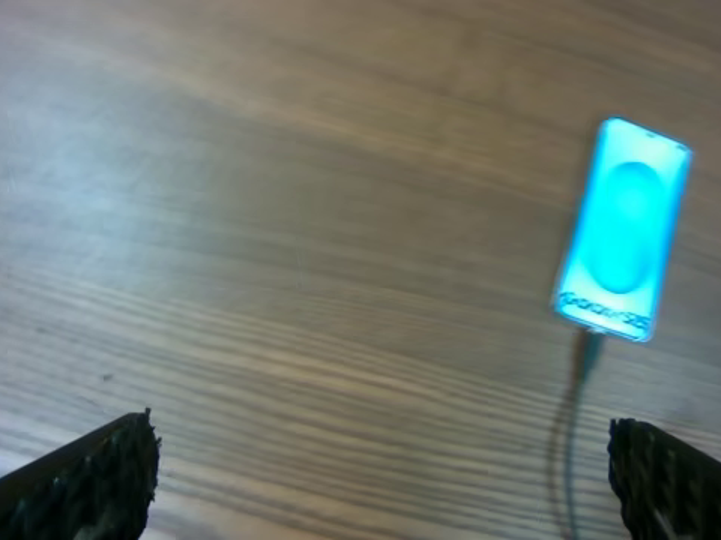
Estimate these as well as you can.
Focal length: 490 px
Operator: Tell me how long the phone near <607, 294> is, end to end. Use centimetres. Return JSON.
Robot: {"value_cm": 14.6}
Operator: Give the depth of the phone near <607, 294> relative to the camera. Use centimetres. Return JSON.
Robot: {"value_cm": 33.2}
